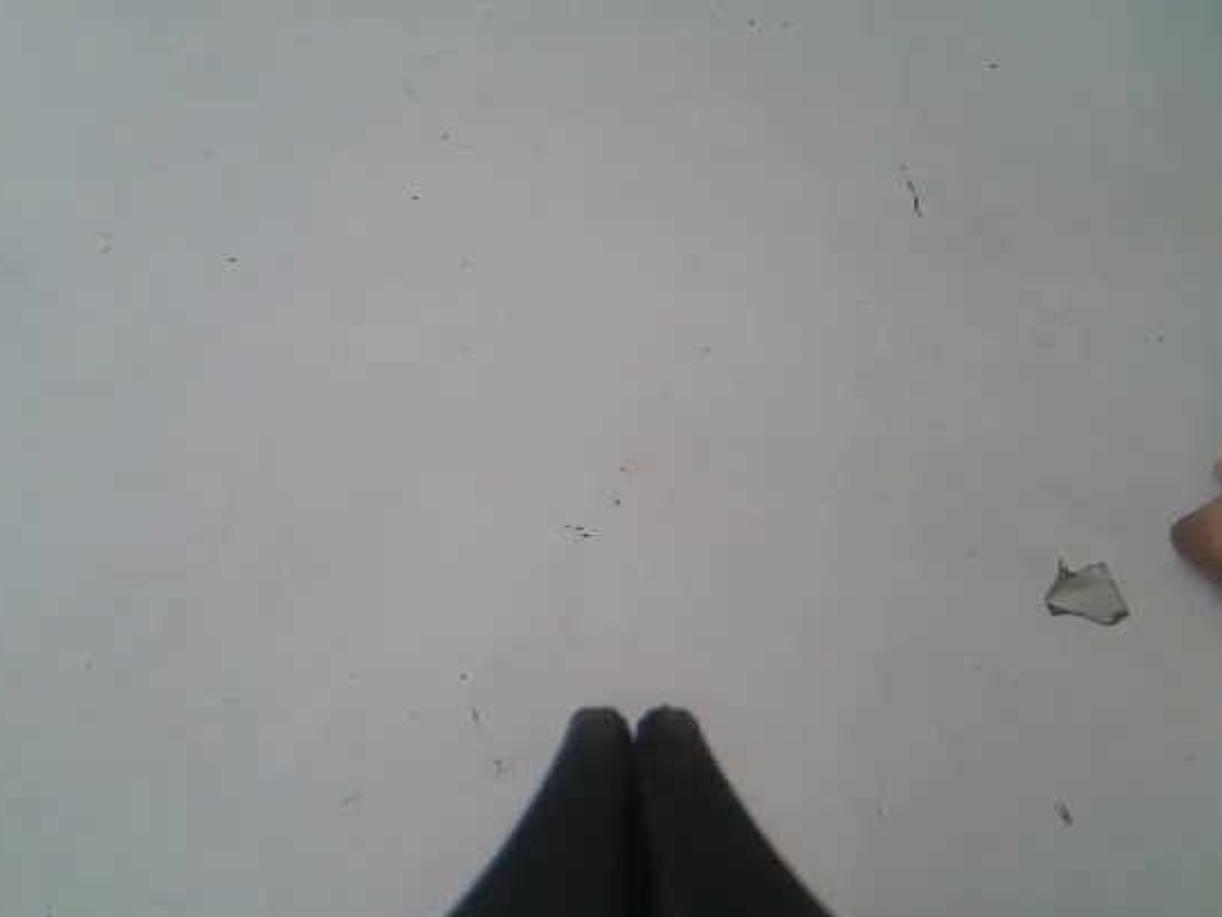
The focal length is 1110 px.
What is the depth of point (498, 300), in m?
0.425
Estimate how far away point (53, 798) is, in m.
0.275
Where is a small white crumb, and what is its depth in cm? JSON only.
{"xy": [1089, 594], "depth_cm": 31.0}
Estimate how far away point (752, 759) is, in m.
0.275
